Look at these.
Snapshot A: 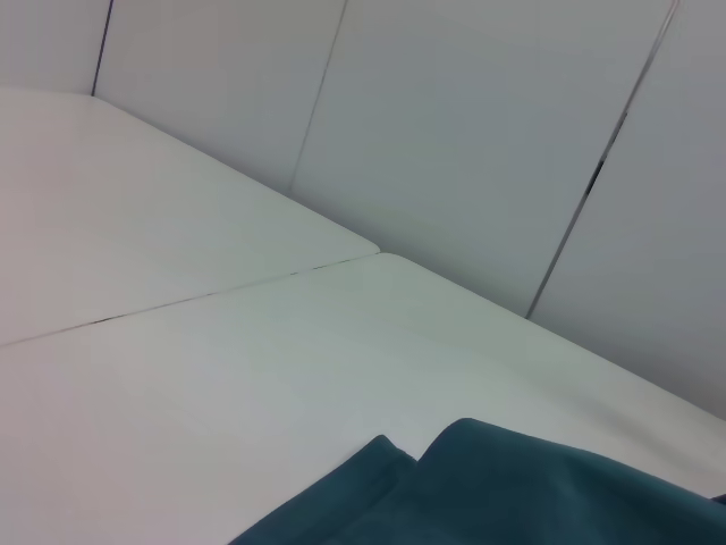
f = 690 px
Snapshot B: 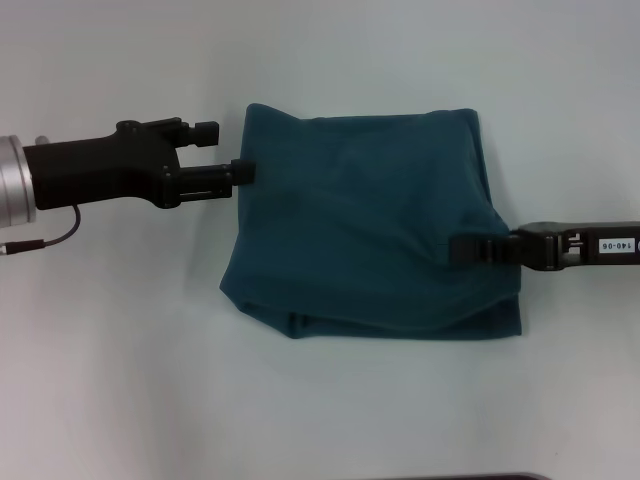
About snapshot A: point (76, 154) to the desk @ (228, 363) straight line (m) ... 0.470
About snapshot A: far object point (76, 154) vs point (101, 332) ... point (76, 154)
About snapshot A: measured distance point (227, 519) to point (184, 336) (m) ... 0.191
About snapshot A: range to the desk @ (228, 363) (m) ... 0.513
